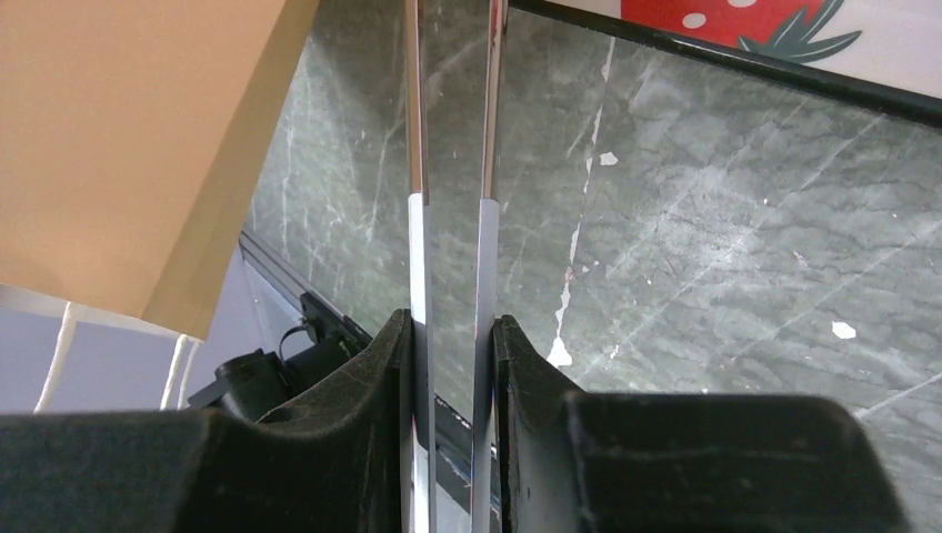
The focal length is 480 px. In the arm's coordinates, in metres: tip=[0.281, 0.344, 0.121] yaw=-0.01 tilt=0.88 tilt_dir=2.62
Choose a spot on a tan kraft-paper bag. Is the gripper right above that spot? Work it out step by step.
Tan kraft-paper bag: pixel (146, 82)
Spot straight below the gripper: (647, 226)
Error right in the picture ≈ -0.070 m
Error up in the picture ≈ 0.069 m
Picture right, in the arm's axes = (cos(yaw), sin(yaw)) = (cos(-0.01), sin(-0.01)) = (1.000, -0.010)
Picture up, in the arm's axes = (-sin(yaw), cos(yaw)) = (0.010, 1.000)
Move = error right · picture right + error up · picture up = -0.070 · (1.000, -0.010) + 0.069 · (0.010, 1.000) = (-0.069, 0.070) m
Goal = tip + move = (0.281, 0.344) + (-0.069, 0.070) = (0.212, 0.414) m
Length of the move = √((-0.069)² + 0.070²) = 0.098 m
Lined up (within 0.02 m)? 0.098 ≥ 0.02, so no
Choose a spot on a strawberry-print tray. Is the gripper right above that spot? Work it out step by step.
Strawberry-print tray: pixel (849, 49)
Spot straight below the gripper: (647, 226)
Error right in the picture ≈ 0.056 m
Error up in the picture ≈ 0.077 m
Picture right, in the arm's axes = (cos(yaw), sin(yaw)) = (cos(-0.01), sin(-0.01)) = (1.000, -0.010)
Picture up, in the arm's axes = (-sin(yaw), cos(yaw)) = (0.010, 1.000)
Move = error right · picture right + error up · picture up = 0.056 · (1.000, -0.010) + 0.077 · (0.010, 1.000) = (0.057, 0.076) m
Goal = tip + move = (0.281, 0.344) + (0.057, 0.076) = (0.338, 0.420) m
Length of the move = √(0.057² + 0.076²) = 0.095 m
Lined up (within 0.02 m)? 0.095 ≥ 0.02, so no
